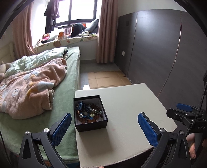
**Judge whether the bed seen at [62, 93] lies more than 0.19 m away from the camera.
A: Yes
B: No**
A: Yes

**In this image, which is closer: point [112, 86] or the white tabletop seen at [129, 103]?
A: the white tabletop seen at [129, 103]
B: point [112, 86]**
A: the white tabletop seen at [129, 103]

**Which one is more in the foreground, point [78, 85] or point [45, 109]?
A: point [45, 109]
B: point [78, 85]**
A: point [45, 109]

**how far away is point [62, 43] from the camera in this shot
A: 0.774 m
B: 1.335 m
C: 0.449 m**
B: 1.335 m

